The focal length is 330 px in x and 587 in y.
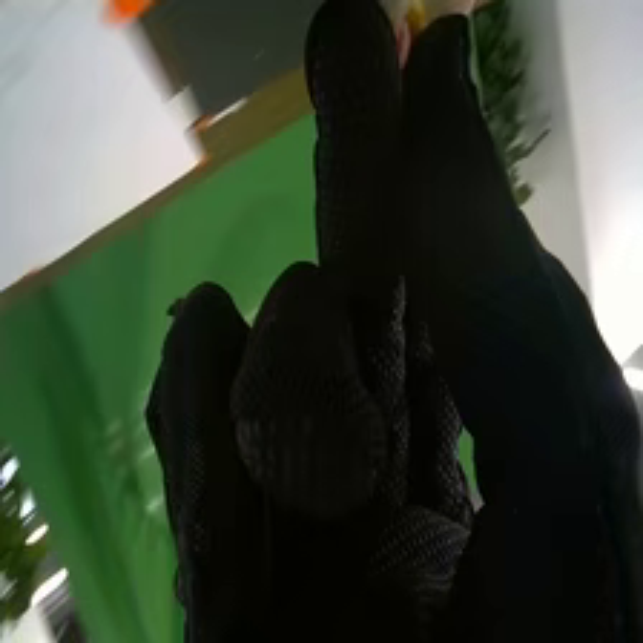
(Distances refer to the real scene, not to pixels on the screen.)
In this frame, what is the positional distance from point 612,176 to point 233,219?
2.925 m

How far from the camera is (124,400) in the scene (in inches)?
49.29

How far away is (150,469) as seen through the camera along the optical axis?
4.229 ft

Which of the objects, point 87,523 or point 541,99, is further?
point 541,99

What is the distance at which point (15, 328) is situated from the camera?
1117mm

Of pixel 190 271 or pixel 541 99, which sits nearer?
pixel 190 271

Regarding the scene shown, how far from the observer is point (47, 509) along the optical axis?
3.808 ft

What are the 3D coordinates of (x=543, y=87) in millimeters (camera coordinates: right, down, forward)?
(1713, -1018, 2509)

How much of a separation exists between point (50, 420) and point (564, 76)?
10.749 ft

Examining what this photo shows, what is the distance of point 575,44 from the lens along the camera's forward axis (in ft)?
7.587

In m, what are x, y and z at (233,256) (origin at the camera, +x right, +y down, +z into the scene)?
(-0.354, -0.137, 1.266)

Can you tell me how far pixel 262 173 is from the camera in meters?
1.244

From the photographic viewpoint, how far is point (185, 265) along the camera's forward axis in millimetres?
1254

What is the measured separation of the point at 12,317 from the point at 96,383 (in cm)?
27.5

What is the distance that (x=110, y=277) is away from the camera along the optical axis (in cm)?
120.5

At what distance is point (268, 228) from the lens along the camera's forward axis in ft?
4.164

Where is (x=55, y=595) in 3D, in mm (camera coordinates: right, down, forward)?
(-2310, 1338, 2767)

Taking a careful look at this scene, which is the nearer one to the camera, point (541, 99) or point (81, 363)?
point (81, 363)

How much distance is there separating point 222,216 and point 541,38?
8.321 ft

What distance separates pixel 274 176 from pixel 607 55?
8.413ft

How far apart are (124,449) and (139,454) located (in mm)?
53
